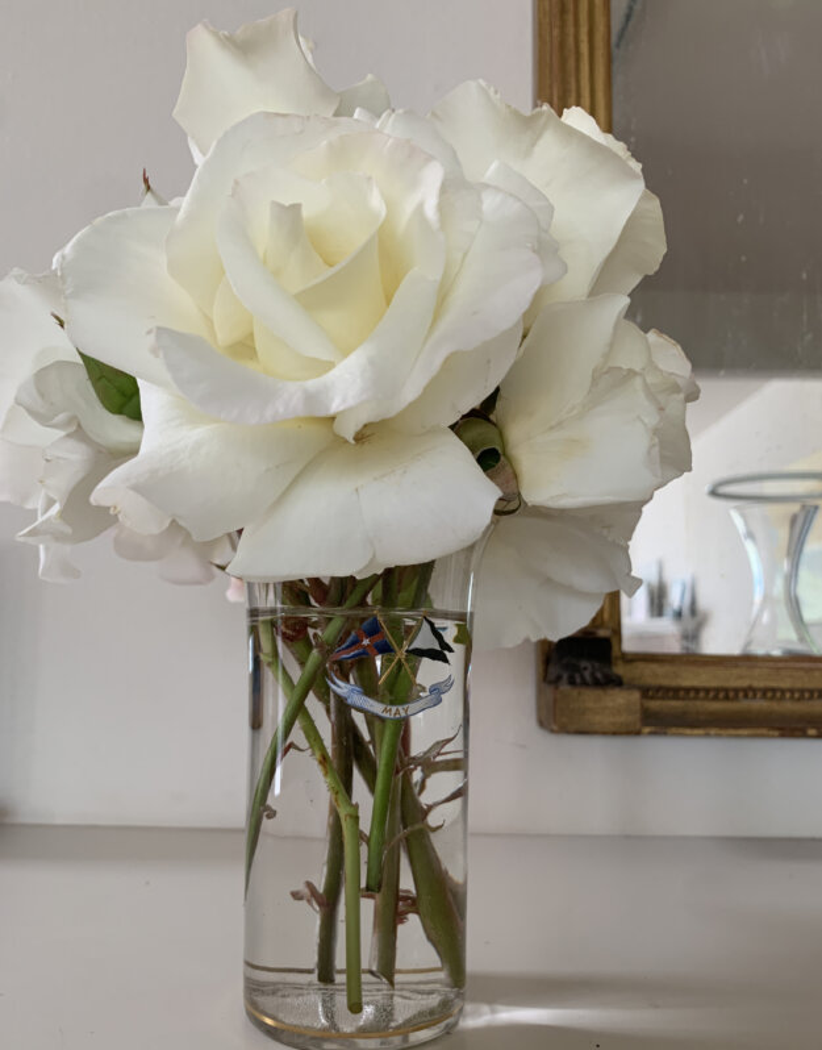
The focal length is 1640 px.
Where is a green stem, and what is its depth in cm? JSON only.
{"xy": [387, 742], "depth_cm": 49.3}
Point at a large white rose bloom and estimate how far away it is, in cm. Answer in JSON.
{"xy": [313, 342], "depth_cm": 43.6}
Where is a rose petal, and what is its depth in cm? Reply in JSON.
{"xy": [307, 395], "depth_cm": 42.1}
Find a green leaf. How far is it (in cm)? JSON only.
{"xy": [113, 388], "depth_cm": 49.1}
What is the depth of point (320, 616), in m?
0.50
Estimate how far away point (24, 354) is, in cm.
51.9
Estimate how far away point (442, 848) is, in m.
0.50
